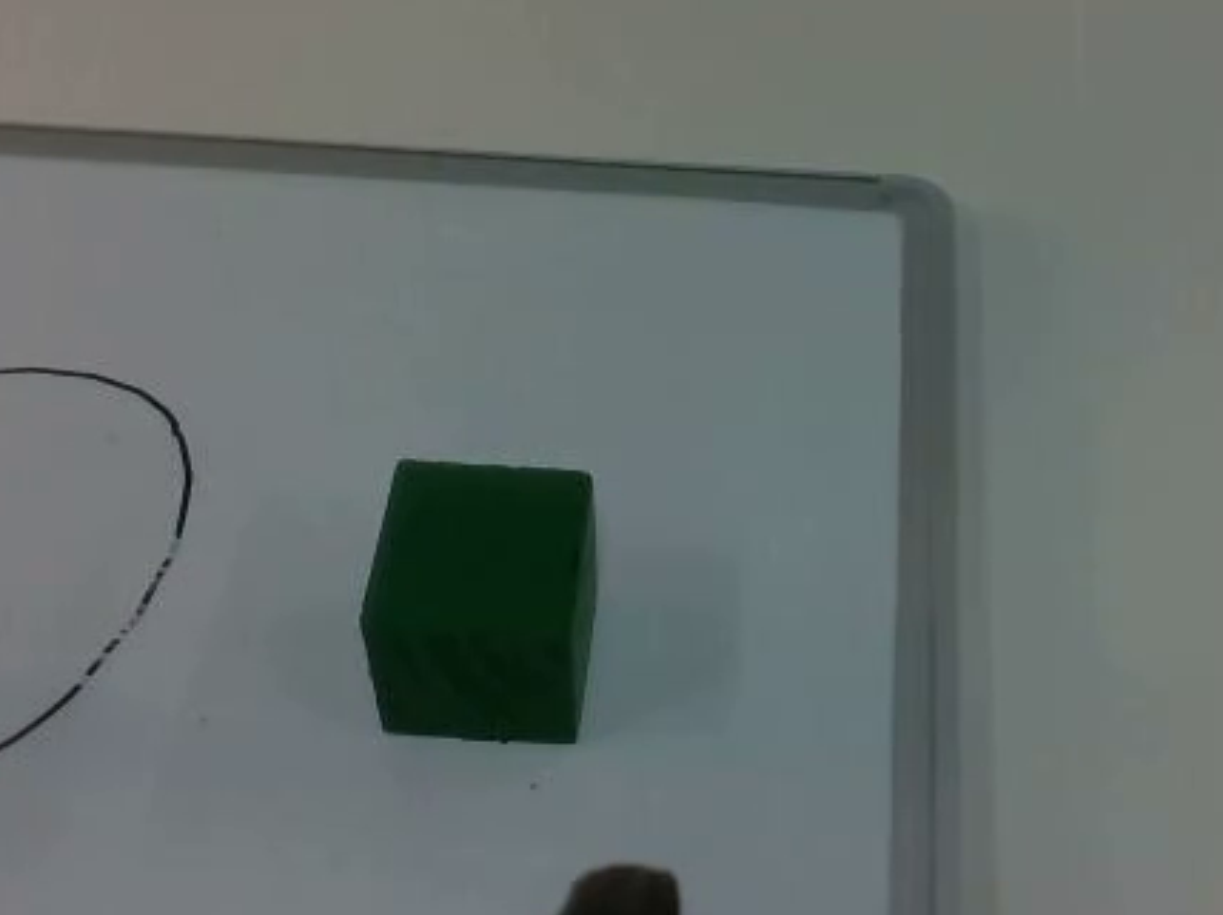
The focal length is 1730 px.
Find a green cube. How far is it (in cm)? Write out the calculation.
Location: (483, 597)
Edges: (469, 740), (488, 467)
Size in pixels = sqrt((488 - 469)^2 + (740 - 467)^2) = 274 px
Physical size: about 6.8 cm
Depth = focal length * physical size / size in pixels = 1730 * 6.8 / 274 = 42.9 cm
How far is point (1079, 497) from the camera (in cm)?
49.4
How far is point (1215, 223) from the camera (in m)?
0.57
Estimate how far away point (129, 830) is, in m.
0.42
